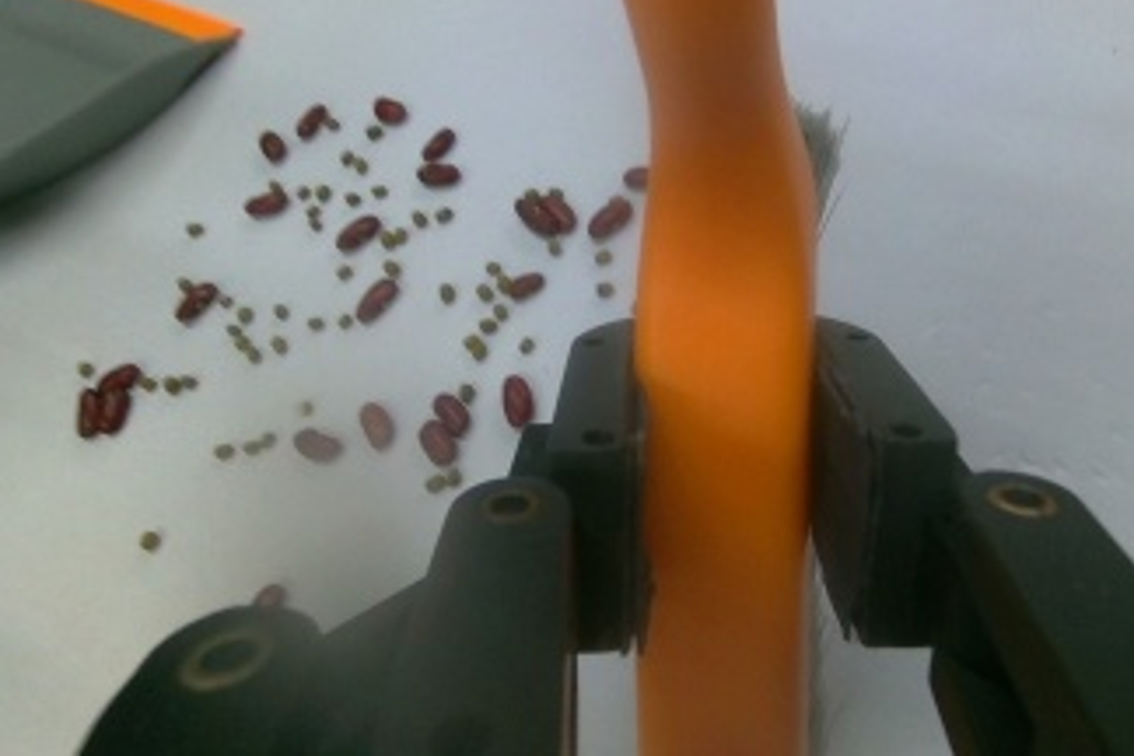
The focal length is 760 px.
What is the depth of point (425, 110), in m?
0.285
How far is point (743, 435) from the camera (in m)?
0.086
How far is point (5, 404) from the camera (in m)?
0.265
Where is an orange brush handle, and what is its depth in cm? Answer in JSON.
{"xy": [736, 684], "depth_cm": 8.1}
